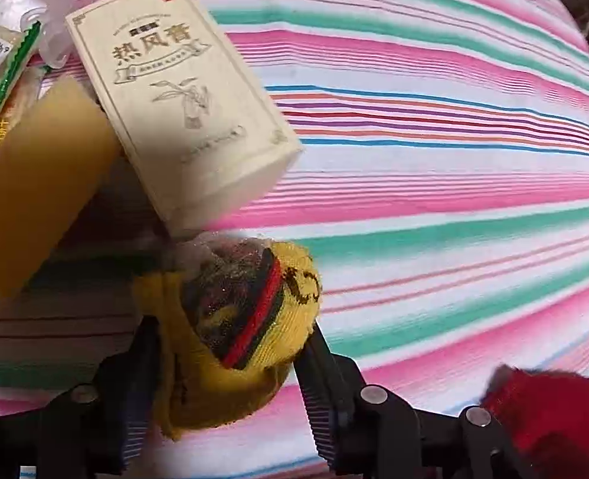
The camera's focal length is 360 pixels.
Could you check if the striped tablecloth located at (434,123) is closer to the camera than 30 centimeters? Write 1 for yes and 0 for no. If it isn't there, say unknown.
1
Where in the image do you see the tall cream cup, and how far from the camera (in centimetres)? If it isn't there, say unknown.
unknown
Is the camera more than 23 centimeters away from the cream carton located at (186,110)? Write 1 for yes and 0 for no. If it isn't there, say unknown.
0
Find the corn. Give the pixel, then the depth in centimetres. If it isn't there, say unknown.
unknown
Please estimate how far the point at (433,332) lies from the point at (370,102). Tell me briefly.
From the point at (433,332) to the point at (370,102) it is 12.5 centimeters.
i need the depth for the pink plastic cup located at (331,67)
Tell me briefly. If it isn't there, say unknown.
unknown
